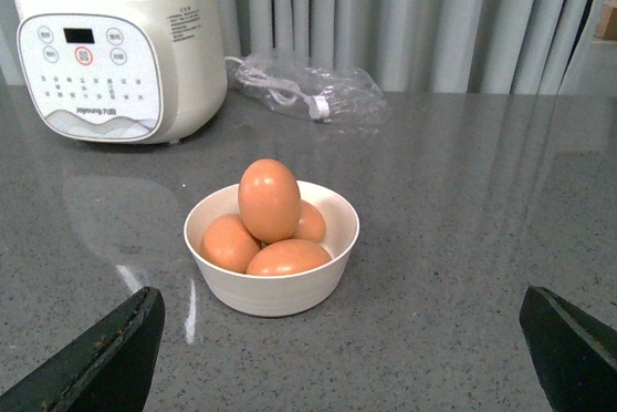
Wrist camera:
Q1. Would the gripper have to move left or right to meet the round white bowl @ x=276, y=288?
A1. left

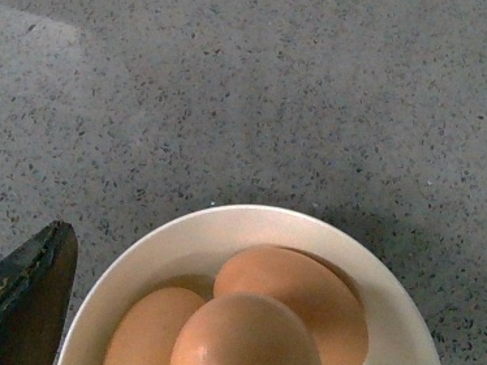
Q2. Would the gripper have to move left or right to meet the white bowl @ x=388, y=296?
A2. right

